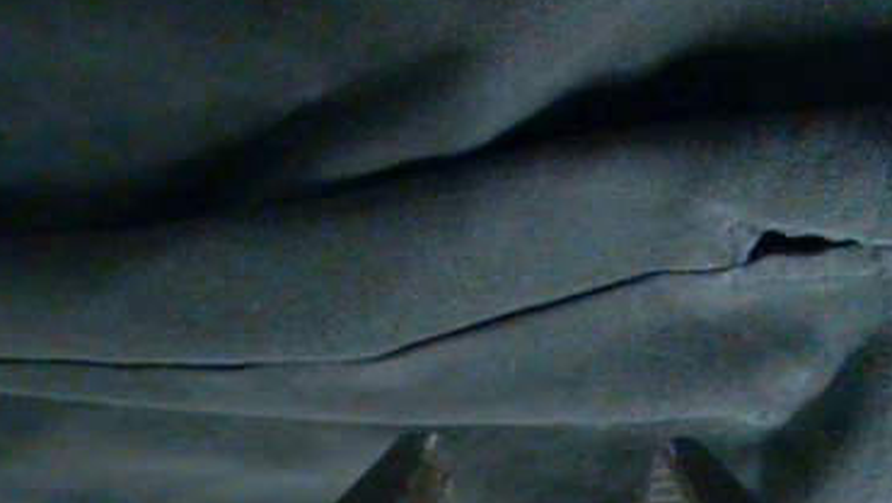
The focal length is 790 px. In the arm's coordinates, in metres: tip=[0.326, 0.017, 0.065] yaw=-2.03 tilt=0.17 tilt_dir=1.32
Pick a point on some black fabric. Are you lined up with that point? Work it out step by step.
Black fabric: pixel (513, 102)
Spot straight below the gripper: (607, 201)
Offset right in the image ≈ -0.021 m
Offset up in the image ≈ 0.018 m
Image right, in the arm's axes = (cos(yaw), sin(yaw)) = (cos(-2.03), sin(-2.03)) = (-0.443, -0.896)
Image up, in the arm's axes = (-sin(yaw), cos(yaw)) = (0.896, -0.443)
Move = offset right · image right + offset up · image up = -0.021 · (-0.443, -0.896) + 0.018 · (0.896, -0.443) = (0.025, 0.011) m
Target = tip + move = (0.326, 0.017) + (0.025, 0.011) = (0.351, 0.028) m
Distance to move = √(0.025² + 0.011²) = 0.027 m
Lined up (within 0.02 m)? 0.027 ≥ 0.02, so no
